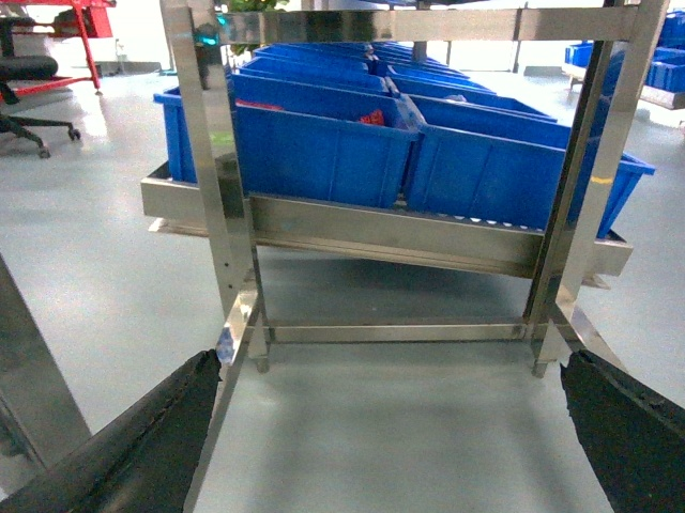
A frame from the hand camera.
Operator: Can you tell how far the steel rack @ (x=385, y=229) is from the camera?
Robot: 843mm
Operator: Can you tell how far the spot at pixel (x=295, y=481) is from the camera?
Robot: 690mm
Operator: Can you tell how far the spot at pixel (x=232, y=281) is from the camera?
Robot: 841mm
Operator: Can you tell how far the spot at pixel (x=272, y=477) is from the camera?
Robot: 697mm
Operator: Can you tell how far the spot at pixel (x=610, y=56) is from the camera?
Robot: 613mm
